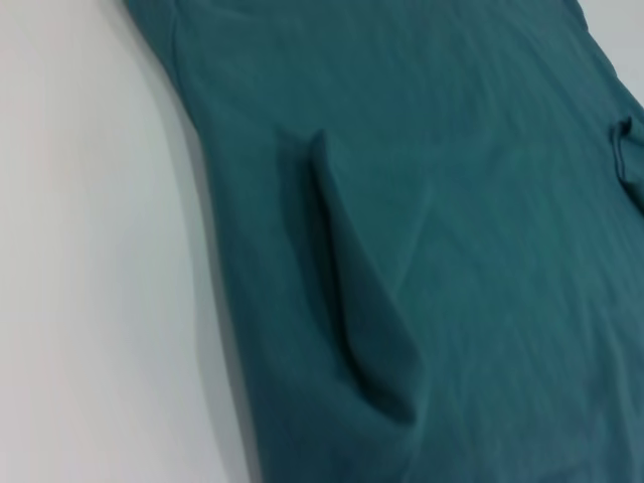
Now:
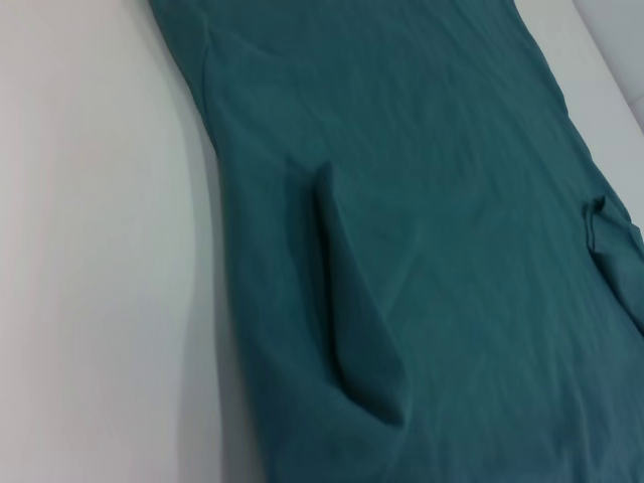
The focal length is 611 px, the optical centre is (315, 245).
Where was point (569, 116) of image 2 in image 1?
[589, 31]
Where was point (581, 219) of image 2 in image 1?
[608, 146]
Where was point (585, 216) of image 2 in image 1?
[612, 143]
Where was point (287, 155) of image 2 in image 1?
[277, 127]
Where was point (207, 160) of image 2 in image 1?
[189, 147]
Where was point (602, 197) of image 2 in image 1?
[628, 119]
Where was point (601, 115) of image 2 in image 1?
[624, 24]
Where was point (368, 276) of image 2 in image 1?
[376, 249]
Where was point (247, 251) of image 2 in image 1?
[239, 243]
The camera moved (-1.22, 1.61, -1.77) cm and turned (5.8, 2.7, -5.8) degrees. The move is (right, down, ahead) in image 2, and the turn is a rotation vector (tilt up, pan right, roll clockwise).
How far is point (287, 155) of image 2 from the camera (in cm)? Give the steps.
Match in image 1: (277, 127)
Lens distortion: small
With the camera's turn undone = (277, 127) rotated by (-5.8, -2.7, 5.8) degrees = (258, 185)
Parallax in y = 185 - 155 = 30 px
Pixels from centre = 185 - 245 = -60 px
Depth = (focal length × move down - pixels from centre × move ahead) / parallax = (611 × 1.61 - (-60) × (-1.77)) / 30 = (983.71 - 106.2) / 30 = 877.51 / 30 = 29.3 cm
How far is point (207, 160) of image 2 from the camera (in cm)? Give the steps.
Match in image 1: (189, 147)
Lens distortion: small
With the camera's turn undone = (189, 147) rotated by (-5.8, -2.7, 5.8) degrees = (168, 195)
Parallax in x = 168 - 207 = -39 px
Pixels from centre = 168 - 315 = -147 px
Depth = (focal length × move right - pixels from centre × move ahead) / parallax = (611 × (-1.22) - (-147) × (-1.77)) / (-39) = (-745.42 - 260.19) / (-39) = -1005.61 / (-39) = 25.8 cm
